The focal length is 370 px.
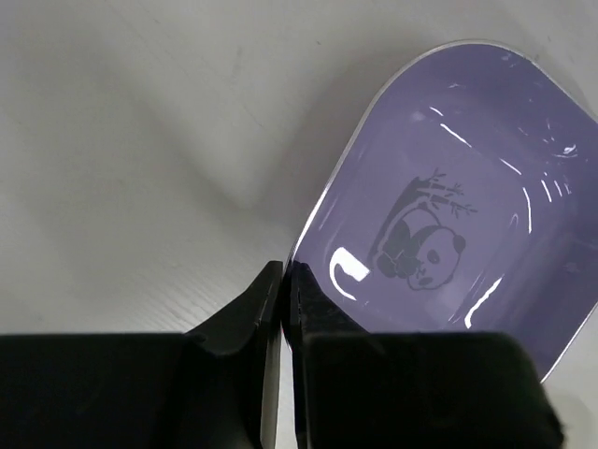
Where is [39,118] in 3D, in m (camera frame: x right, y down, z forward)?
(-0.104, -0.044, 0.144)

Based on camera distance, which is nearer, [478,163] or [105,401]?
[105,401]

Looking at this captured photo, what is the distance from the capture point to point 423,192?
6.73 inches

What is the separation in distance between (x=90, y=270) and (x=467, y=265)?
18.1 centimetres

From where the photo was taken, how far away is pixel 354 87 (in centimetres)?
15.7

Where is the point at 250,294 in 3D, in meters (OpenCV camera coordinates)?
(-0.015, 0.019, 0.105)

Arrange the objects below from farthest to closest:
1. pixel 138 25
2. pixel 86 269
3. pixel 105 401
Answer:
pixel 86 269
pixel 138 25
pixel 105 401

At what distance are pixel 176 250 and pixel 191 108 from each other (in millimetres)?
62

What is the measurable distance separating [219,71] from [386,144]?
78 mm

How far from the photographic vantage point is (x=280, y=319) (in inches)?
4.80

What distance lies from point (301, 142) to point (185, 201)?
0.057 meters

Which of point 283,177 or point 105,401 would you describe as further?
point 283,177

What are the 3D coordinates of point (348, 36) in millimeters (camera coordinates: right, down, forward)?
(20, -80, 151)

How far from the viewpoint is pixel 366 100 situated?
0.159 meters

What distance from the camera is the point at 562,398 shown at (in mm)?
223

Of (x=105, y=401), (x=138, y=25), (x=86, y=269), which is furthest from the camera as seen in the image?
(x=86, y=269)

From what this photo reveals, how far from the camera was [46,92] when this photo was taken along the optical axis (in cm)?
14.2

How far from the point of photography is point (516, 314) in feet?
0.641

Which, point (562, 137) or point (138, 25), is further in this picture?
point (562, 137)

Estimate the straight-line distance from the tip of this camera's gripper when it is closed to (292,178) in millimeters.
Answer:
42

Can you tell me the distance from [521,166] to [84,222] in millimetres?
204

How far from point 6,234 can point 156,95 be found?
0.288 feet

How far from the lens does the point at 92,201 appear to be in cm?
15.5

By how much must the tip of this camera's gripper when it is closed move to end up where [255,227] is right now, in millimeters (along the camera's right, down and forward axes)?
(-15, -17, 18)

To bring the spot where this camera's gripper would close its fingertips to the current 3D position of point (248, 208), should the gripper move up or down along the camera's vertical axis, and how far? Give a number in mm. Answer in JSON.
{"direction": "up", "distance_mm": 26}

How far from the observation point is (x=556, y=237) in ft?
0.612

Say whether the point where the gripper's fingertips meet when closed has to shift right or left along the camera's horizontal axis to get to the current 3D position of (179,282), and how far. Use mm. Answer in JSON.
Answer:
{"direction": "left", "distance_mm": 51}
